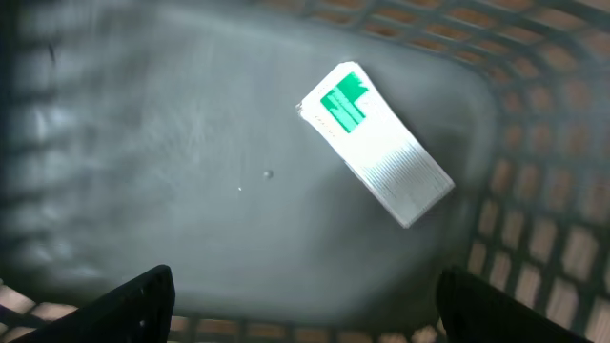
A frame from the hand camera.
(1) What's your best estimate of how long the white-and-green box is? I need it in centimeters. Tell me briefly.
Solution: About 13 cm, I think.
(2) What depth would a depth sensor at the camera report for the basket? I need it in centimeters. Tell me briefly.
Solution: Depth: 22 cm.
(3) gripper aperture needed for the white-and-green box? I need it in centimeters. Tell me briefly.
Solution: About 5 cm, judging by the image.
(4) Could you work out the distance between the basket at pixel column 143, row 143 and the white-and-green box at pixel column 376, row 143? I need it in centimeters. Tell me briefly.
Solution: I'd say 17 cm.
